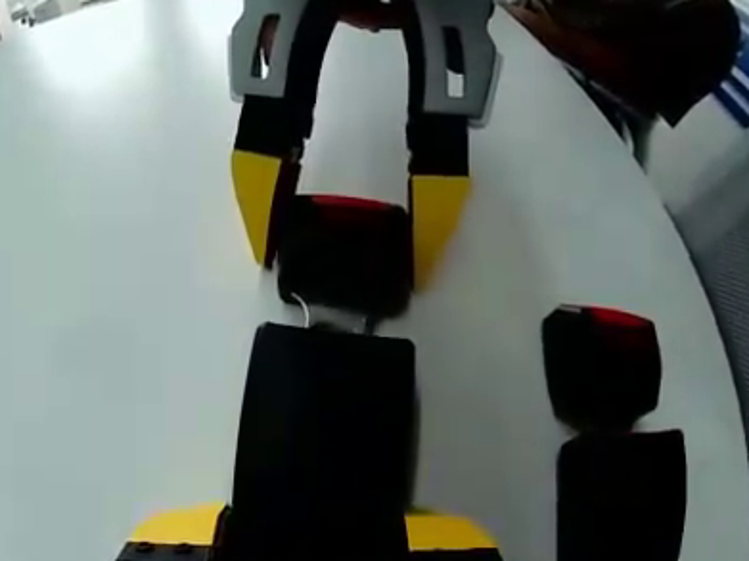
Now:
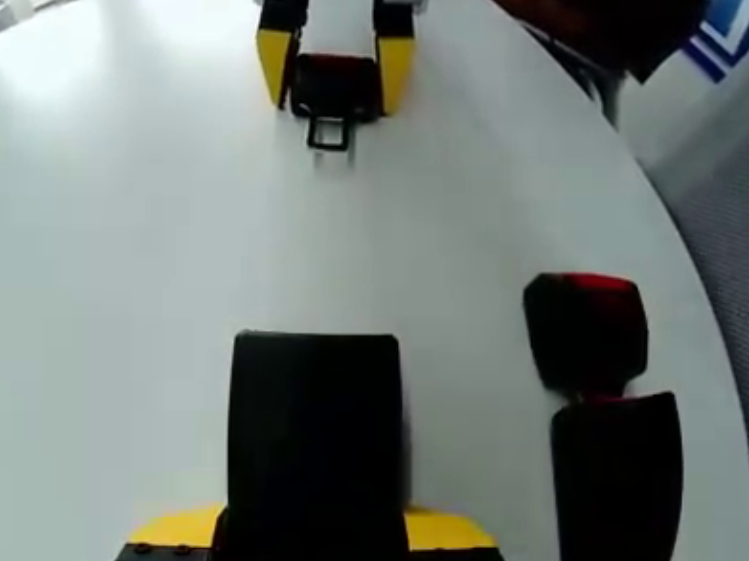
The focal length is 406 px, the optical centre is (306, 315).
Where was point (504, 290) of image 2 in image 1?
[523, 319]
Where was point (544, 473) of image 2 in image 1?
[549, 503]
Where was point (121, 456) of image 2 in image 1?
[129, 448]
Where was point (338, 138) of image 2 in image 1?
moved
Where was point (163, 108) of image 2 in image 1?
[202, 113]
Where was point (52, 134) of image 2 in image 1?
[89, 128]
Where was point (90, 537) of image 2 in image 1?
[88, 524]
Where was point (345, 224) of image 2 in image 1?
hidden
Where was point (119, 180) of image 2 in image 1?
[153, 179]
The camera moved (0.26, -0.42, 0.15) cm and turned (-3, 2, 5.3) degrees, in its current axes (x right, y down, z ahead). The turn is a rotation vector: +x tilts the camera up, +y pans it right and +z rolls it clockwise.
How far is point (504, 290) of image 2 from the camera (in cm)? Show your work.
Same point in image 1: (523, 319)
Lens distortion: too large to triangulate
Estimated depth ≈ 15.8 cm
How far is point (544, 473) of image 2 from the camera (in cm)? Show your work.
Same point in image 1: (549, 503)
Lens distortion: too large to triangulate
Estimated depth ≈ 12.3 cm
